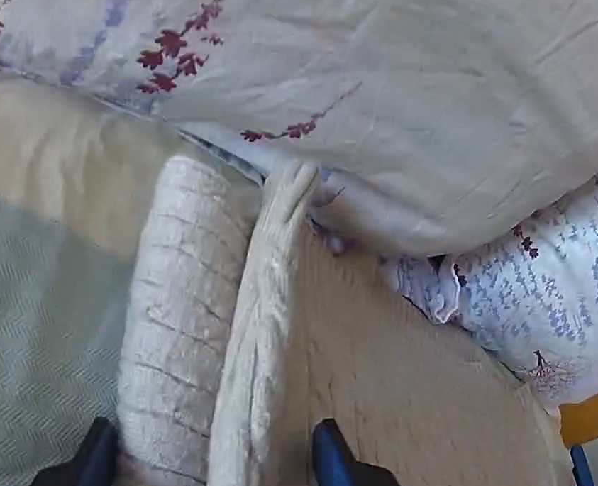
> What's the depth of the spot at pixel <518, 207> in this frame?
235 mm
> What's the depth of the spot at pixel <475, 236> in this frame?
245 mm
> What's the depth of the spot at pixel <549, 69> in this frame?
159 mm
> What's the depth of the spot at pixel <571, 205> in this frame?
314 mm
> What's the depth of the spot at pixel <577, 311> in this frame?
328 mm
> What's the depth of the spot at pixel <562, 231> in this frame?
316 mm
